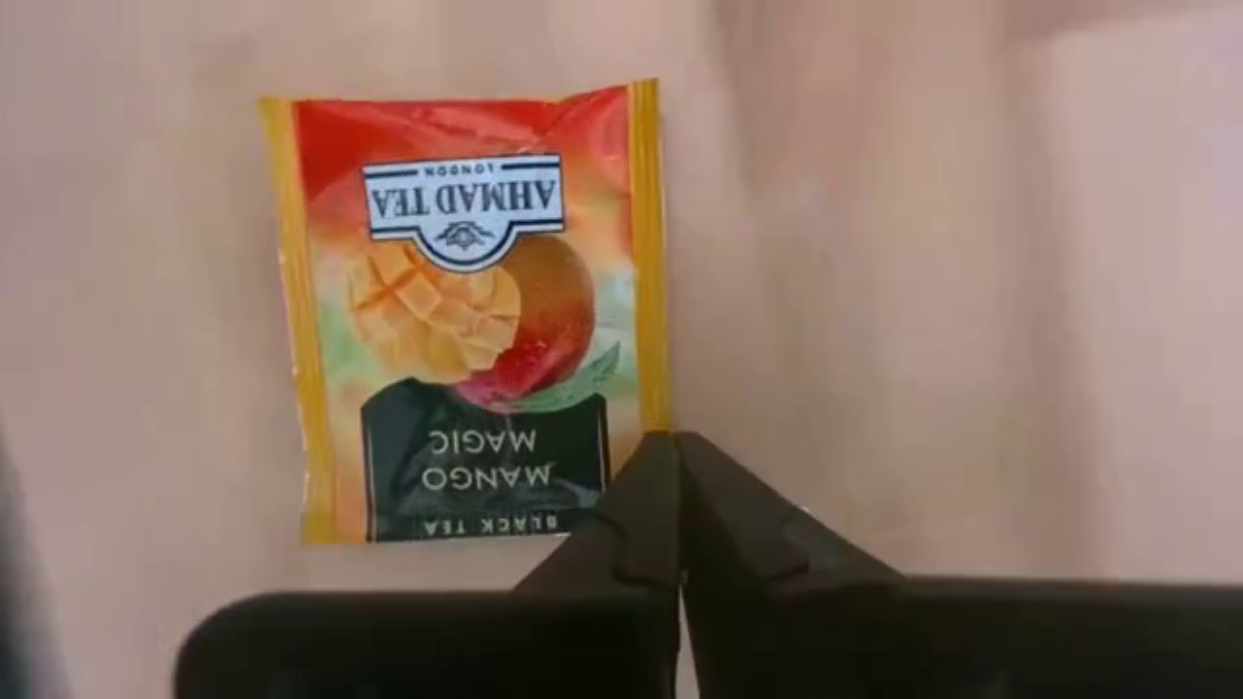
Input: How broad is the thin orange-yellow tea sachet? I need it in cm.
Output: 6 cm
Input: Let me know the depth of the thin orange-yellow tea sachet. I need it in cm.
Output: 10 cm
